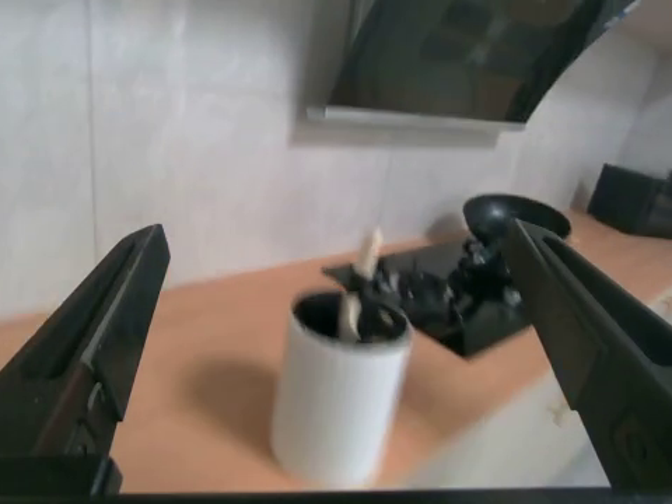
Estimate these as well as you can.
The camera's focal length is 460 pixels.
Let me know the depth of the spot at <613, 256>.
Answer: 155.6 cm.
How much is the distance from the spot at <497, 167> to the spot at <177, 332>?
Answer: 128.4 cm.
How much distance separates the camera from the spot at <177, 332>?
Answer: 76.8 cm.
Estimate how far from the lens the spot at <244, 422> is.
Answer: 60.5 cm.
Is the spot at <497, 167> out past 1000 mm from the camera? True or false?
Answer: True.
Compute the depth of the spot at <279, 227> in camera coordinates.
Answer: 111.7 cm.
